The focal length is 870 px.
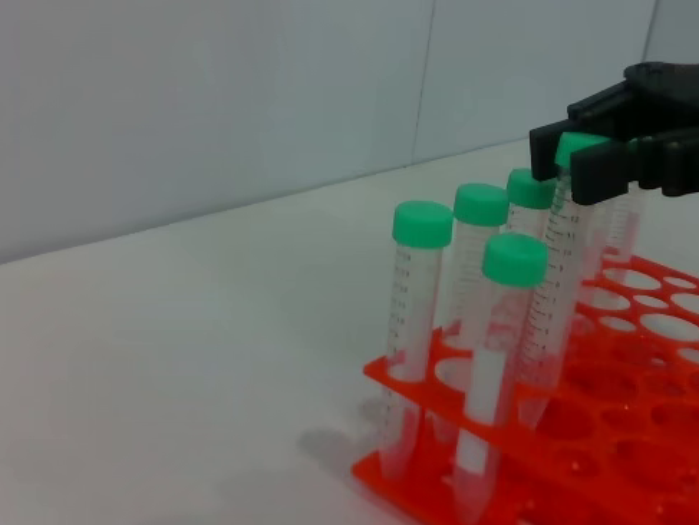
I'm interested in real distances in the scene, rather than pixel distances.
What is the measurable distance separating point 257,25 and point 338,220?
0.460ft

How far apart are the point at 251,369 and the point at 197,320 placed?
0.176 feet

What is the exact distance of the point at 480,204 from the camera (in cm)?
32.6

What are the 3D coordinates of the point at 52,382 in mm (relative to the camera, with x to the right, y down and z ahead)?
(-131, 53, 395)

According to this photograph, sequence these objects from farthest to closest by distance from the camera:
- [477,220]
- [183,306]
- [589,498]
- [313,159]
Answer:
[313,159] → [183,306] → [477,220] → [589,498]

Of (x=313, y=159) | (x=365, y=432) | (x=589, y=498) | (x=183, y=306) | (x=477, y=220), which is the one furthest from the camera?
(x=313, y=159)

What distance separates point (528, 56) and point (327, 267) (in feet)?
1.206

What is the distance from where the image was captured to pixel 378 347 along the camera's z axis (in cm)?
45.2

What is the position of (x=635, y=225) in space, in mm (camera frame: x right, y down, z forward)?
(145, -19, 441)

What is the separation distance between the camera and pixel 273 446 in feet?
1.211

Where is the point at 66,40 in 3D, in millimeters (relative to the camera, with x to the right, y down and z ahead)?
(-151, -119, 477)

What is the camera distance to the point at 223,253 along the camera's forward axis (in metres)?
0.537

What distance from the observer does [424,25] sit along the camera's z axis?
674 millimetres

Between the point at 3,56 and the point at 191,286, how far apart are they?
0.501 feet

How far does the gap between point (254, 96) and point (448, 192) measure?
18.0 centimetres

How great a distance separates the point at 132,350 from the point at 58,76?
0.534 ft

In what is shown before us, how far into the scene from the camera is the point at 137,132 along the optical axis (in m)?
0.528

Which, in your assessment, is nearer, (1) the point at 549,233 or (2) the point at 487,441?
(2) the point at 487,441

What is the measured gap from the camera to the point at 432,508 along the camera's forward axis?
334mm

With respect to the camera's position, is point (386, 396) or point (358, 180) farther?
point (358, 180)

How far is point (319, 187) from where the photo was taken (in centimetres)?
65.9

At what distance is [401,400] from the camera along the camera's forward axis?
33.3cm

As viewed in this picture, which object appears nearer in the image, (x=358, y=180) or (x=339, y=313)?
(x=339, y=313)
